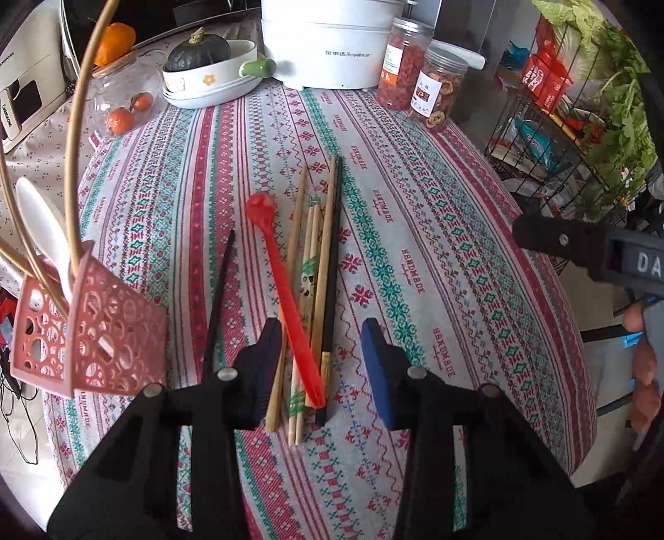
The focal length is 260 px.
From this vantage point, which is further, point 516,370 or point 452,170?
point 452,170

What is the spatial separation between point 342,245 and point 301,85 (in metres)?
0.28

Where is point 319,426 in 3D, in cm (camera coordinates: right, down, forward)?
(-0.1, 10.6, 14.0)

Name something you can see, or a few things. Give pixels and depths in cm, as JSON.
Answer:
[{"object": "red spoon", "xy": [286, 299], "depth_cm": 17.3}]

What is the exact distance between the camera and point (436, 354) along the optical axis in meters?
0.17

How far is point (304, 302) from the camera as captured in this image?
17.7 centimetres

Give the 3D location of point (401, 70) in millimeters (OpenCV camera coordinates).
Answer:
(108, -257, 260)

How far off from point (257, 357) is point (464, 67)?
13.99 inches

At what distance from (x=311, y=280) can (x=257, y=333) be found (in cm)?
5.4

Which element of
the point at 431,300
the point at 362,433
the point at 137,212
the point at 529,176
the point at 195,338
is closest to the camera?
the point at 362,433

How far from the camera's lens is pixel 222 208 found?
0.22m

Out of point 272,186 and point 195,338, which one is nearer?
point 195,338

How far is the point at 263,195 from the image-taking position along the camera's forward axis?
0.733 ft

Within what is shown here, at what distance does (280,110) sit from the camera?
0.977 feet

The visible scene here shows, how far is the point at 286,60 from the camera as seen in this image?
0.926ft

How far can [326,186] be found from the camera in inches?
9.36

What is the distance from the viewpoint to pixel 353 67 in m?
0.28
